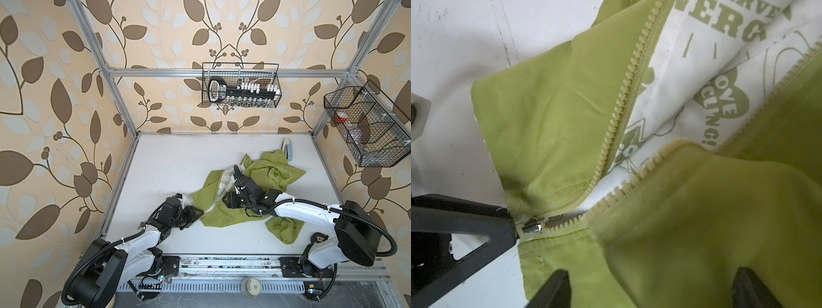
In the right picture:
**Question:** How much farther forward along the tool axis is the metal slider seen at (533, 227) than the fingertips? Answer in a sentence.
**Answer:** Projected onto the approach axis, the distance from the fingertips to the metal slider seen at (533, 227) comes to 8.9 centimeters.

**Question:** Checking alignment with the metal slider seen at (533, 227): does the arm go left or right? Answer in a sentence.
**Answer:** Compared with the jaws, the metal slider seen at (533, 227) is off to the left.

